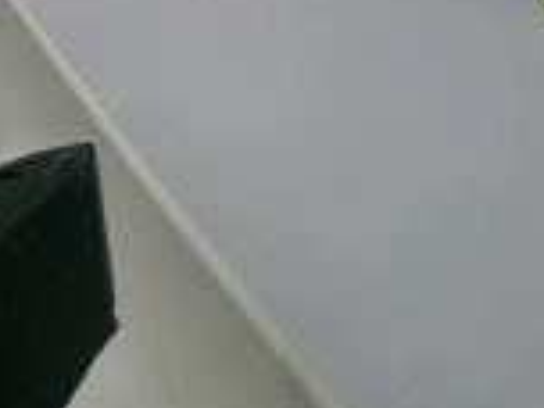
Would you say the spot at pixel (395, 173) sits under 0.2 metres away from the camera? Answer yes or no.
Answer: no
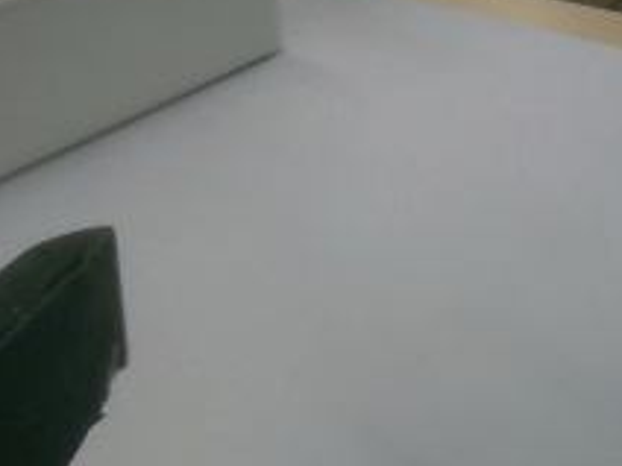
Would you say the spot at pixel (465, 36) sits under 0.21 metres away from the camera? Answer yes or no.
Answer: no
